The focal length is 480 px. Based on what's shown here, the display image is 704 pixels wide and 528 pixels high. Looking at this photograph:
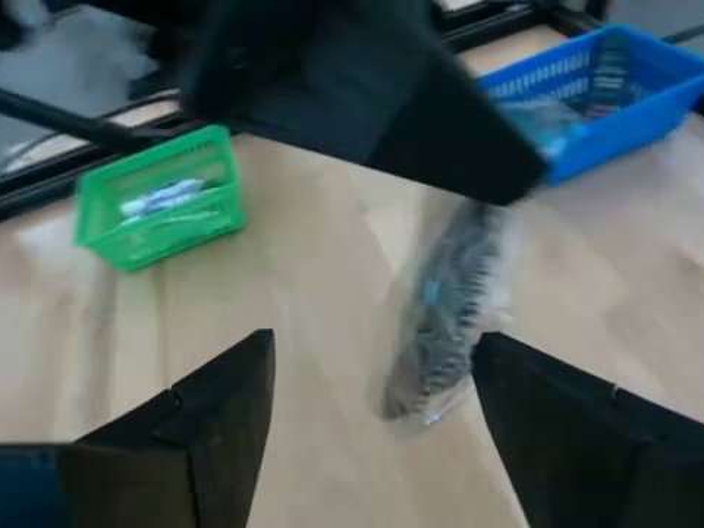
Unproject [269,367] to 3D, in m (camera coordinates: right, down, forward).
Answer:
(-0.017, 0.021, 0.095)

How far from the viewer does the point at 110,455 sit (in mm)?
40

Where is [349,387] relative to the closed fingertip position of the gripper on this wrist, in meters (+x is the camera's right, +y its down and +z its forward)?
(-0.007, 0.063, 0.207)

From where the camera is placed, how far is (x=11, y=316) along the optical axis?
430 mm

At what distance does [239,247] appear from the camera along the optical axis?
0.430m

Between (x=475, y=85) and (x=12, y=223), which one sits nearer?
(x=475, y=85)

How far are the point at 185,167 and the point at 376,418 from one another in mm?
335

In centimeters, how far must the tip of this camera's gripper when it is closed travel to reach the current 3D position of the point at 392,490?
19.4

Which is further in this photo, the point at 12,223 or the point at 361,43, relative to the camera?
the point at 12,223

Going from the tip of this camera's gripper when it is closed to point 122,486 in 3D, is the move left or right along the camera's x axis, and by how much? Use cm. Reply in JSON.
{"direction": "left", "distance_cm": 2.6}

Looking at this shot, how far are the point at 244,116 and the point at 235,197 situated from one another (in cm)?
32.1

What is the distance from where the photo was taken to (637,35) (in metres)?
0.422

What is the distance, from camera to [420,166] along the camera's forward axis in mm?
105

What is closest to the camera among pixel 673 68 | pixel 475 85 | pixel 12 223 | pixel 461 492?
pixel 475 85

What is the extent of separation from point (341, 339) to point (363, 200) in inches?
5.87

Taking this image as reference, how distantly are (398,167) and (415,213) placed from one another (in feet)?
1.026

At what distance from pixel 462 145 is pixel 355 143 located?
0.023 meters

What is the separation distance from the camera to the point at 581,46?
17.44 inches

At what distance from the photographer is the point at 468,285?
0.380ft

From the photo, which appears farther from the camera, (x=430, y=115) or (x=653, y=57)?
(x=653, y=57)

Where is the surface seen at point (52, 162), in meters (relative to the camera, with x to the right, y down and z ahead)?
(-0.371, -0.126, 0.567)

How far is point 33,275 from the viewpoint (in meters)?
0.464

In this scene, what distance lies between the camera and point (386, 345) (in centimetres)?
33.3

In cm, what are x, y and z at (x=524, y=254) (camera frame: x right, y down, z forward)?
(12.8, -0.7, 36.2)

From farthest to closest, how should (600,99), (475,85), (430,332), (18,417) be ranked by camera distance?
1. (600,99)
2. (18,417)
3. (430,332)
4. (475,85)

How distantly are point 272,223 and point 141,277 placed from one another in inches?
5.12

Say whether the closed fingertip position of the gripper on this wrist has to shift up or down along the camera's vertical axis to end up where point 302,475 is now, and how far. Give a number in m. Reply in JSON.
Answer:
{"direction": "down", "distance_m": 0.108}
